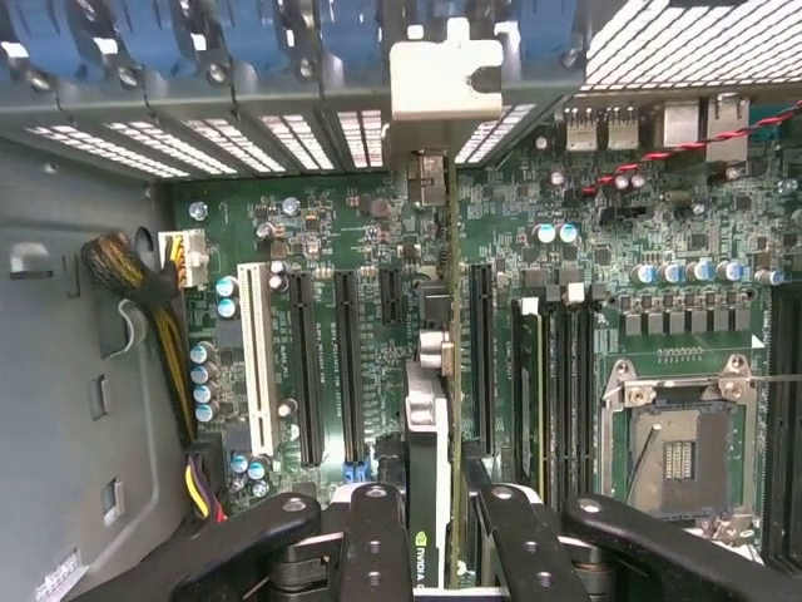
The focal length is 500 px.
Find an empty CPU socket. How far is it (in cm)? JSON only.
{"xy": [678, 459], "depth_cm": 23.9}
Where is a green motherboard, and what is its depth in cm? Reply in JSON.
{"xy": [365, 225], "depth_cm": 22.6}
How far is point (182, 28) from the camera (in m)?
0.103
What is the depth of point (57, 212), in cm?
15.4
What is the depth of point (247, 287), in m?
0.214
